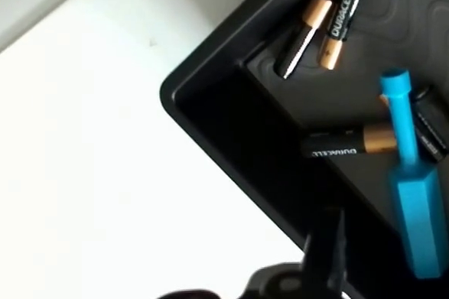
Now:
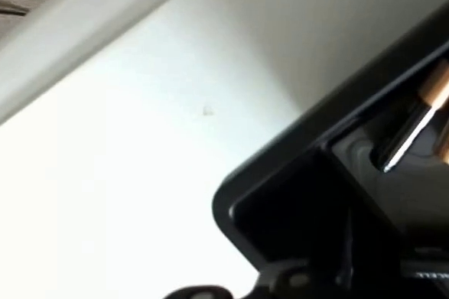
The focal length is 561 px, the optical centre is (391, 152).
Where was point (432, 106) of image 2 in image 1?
[312, 27]
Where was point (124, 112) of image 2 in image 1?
[88, 45]
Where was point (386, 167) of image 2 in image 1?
[285, 75]
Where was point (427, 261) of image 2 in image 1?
[319, 143]
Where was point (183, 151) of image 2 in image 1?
[135, 75]
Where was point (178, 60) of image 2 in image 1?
[129, 3]
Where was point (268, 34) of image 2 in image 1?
out of view
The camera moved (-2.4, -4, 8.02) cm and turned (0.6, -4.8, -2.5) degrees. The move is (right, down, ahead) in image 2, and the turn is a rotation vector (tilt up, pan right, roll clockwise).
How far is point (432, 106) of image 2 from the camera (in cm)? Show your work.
Same point in image 1: (312, 27)
Lens distortion: small
With the camera's turn undone = (312, 27) rotated by (-0.6, 4.8, 2.5) degrees = (365, 32)
Parallax in y = 32 - 106 = -74 px
Pixels from centre = 32 - 152 = -120 px
Depth = (focal length · move down - pixels from centre · move ahead) / parallax = (561 · (-4) - (-120) · 8.02) / (-74) = (-2244 - (-962.4)) / (-74) = -1281.6 / (-74) = 17.3 cm
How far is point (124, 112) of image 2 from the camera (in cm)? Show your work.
Same point in image 1: (88, 45)
Lens distortion: small
With the camera's turn undone = (88, 45) rotated by (-0.6, 4.8, 2.5) degrees = (151, 44)
Parallax in y = 44 - 112 = -68 px
Pixels from centre = 44 - 152 = -108 px
Depth = (focal length · move down - pixels from centre · move ahead) / parallax = (561 · (-4) - (-108) · 8.02) / (-68) = (-2244 - (-866.16)) / (-68) = -1377.84 / (-68) = 20.3 cm
